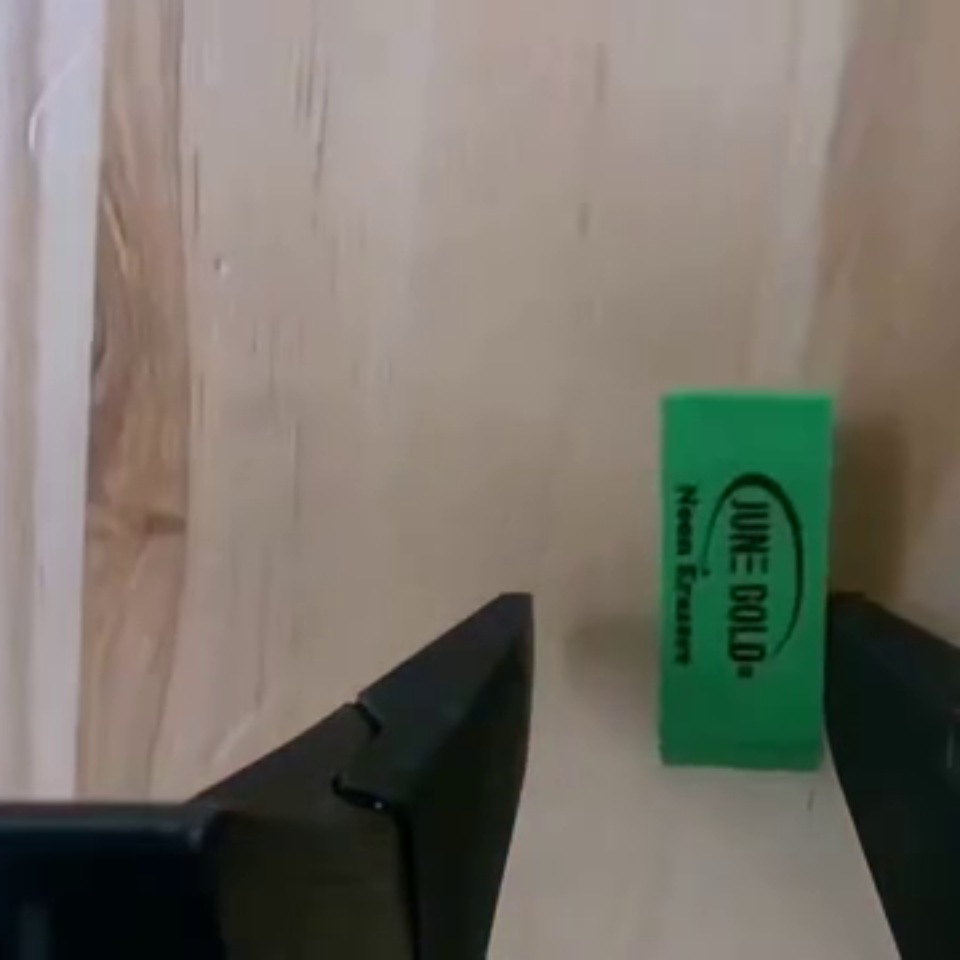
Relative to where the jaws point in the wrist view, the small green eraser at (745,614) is 11mm up.
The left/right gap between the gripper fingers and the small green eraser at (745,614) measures 4mm right.
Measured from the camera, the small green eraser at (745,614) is 93mm away.
